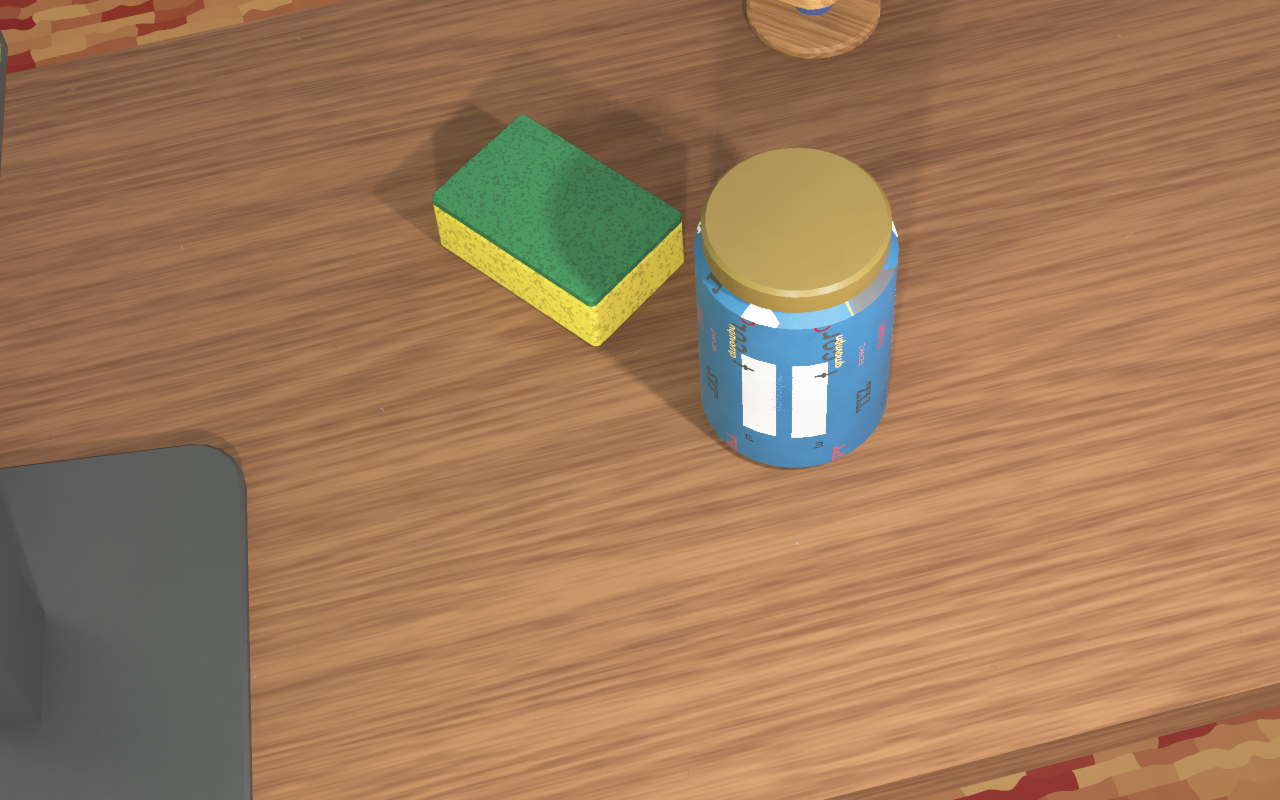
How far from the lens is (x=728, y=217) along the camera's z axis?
0.940 meters

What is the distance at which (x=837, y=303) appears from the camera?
0.926 metres

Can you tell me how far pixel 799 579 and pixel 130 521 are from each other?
0.309 metres

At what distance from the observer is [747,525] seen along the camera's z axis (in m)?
1.012

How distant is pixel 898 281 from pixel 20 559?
43.8 cm

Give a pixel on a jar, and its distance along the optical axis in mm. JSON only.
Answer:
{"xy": [795, 305], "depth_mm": 922}

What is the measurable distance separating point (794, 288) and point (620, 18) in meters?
0.327

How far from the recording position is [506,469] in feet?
3.398

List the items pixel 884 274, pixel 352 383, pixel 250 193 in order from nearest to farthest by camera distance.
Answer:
pixel 884 274
pixel 352 383
pixel 250 193

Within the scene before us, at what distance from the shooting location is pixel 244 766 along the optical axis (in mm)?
946

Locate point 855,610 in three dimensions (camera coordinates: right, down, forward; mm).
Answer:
(96, 94, 985)

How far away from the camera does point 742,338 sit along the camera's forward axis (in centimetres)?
94.8

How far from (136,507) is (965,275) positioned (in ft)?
1.357

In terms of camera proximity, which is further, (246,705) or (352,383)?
(352,383)

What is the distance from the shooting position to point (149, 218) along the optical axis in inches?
44.55

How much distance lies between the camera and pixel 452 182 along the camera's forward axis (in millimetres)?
1084

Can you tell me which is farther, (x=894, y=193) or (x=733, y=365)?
(x=894, y=193)

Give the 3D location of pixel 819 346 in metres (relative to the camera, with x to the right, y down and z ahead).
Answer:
(0.077, -0.023, 0.942)
